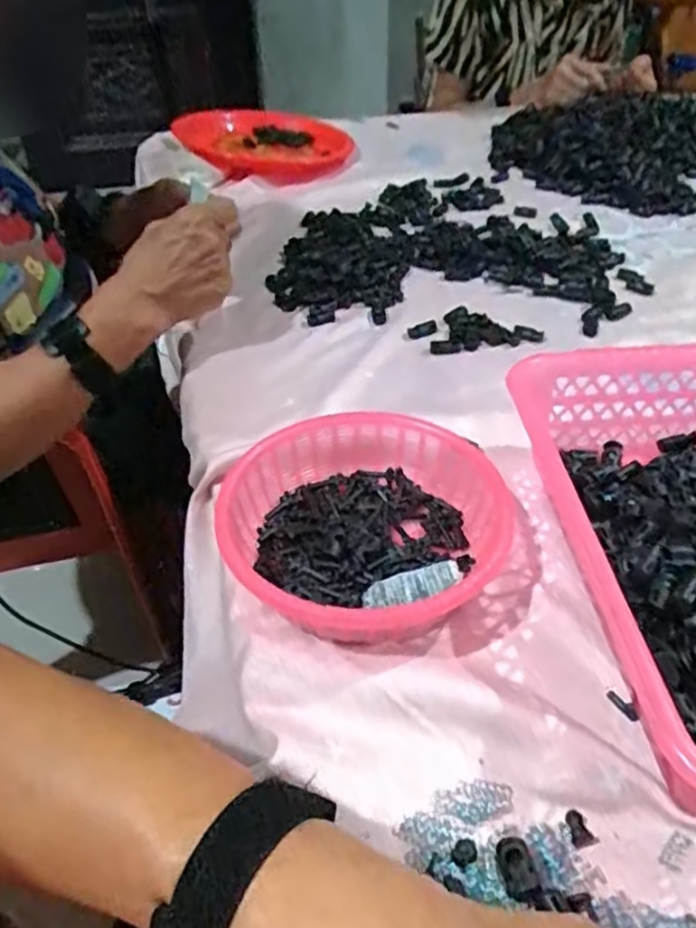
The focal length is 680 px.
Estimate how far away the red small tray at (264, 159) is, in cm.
102.3
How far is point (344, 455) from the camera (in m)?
0.395
